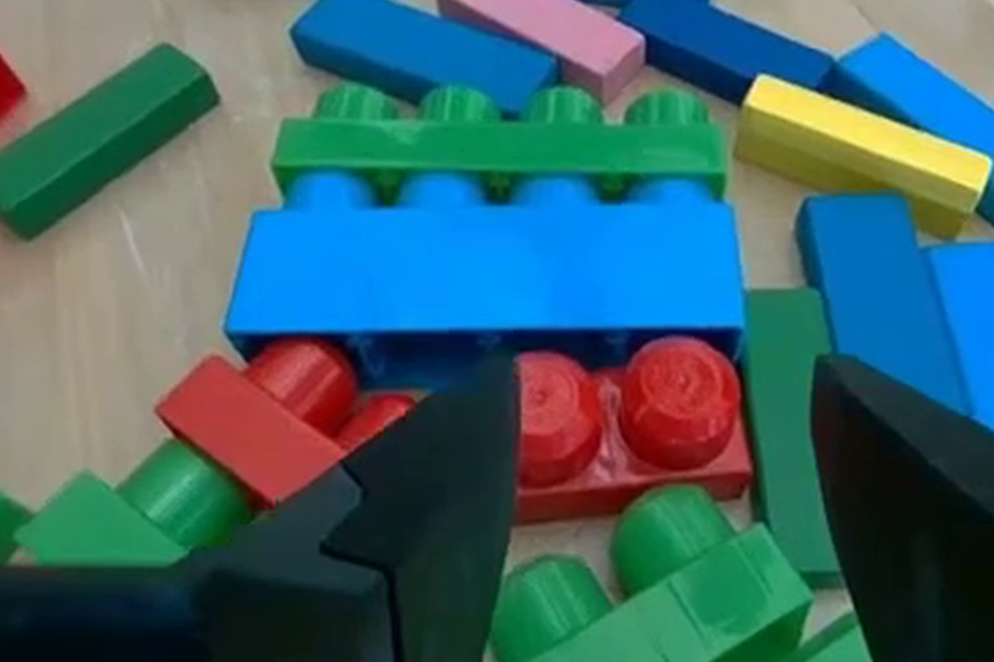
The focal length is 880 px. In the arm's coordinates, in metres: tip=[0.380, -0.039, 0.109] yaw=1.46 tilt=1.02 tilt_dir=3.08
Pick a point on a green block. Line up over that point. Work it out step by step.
Green block: at (95, 139)
Where the gripper would land: (672, 591)
Error right in the image: about -0.169 m
Error up in the image: about 0.137 m
Image right, in the arm's axes = (cos(yaw), sin(yaw)) = (cos(1.46), sin(1.46)) = (0.111, 0.994)
Image up, in the arm's axes = (-sin(yaw), cos(yaw)) = (-0.994, 0.111)
Move = error right * image right + error up * image up = -0.169 * (0.111, 0.994) + 0.137 * (-0.994, 0.111) = (-0.155, -0.153) m
Target = tip + move = (0.380, -0.039) + (-0.155, -0.153) = (0.225, -0.192) m
Distance to move = sqrt((-0.155)^2 + (-0.153)^2) = 0.218 m
Lined up before the move (within 0.02 m)? 0.218 >= 0.02, so no
